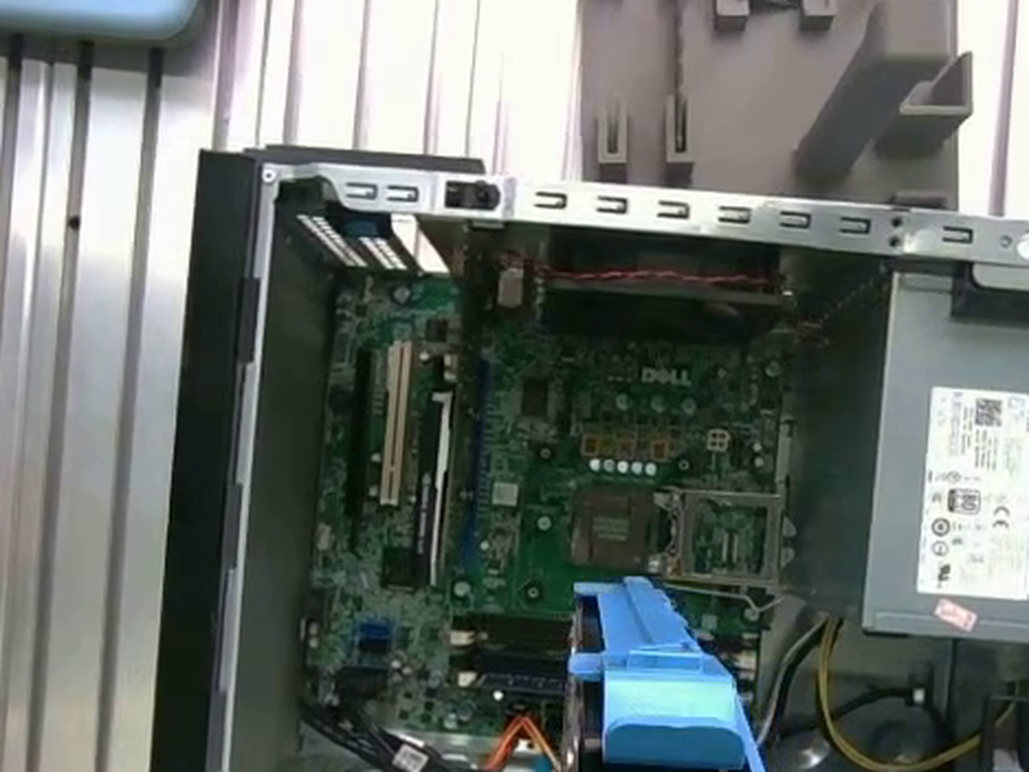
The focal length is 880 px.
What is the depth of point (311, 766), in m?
0.45
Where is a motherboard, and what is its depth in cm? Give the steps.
Location: (515, 460)
Edges: (322, 486), (784, 528)
Apparent span = √((784 - 322)² + (528 - 486)²) = 464 px
True span ≈ 24.5 cm
Depth = focal length · true span / apparent span = 880 · 24.5 / 464 = 46.5 cm
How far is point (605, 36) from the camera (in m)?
0.48
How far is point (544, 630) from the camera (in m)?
0.46
